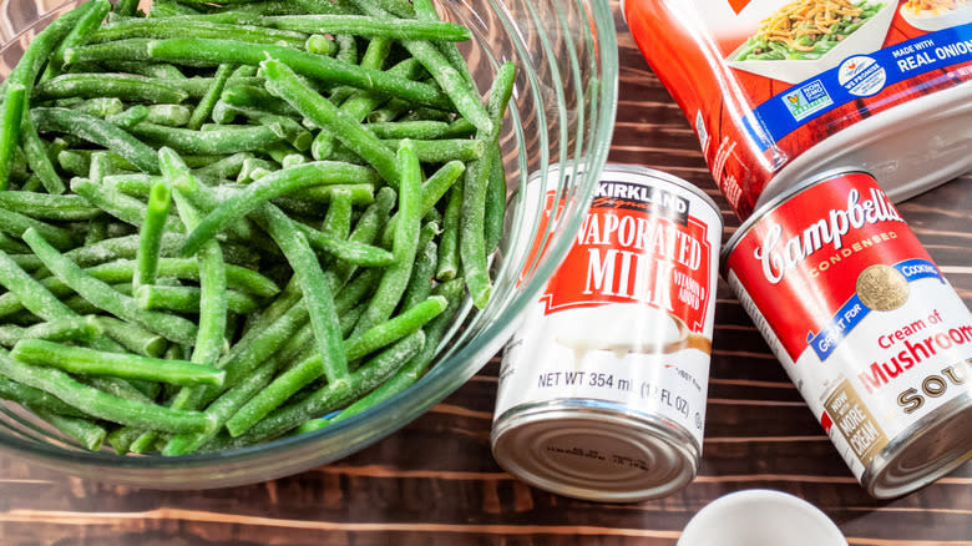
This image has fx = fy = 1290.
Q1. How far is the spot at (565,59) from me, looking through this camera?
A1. Approx. 20 in

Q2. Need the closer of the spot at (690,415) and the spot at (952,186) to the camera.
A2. The spot at (690,415)

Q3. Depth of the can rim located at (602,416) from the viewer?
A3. Approx. 17 in

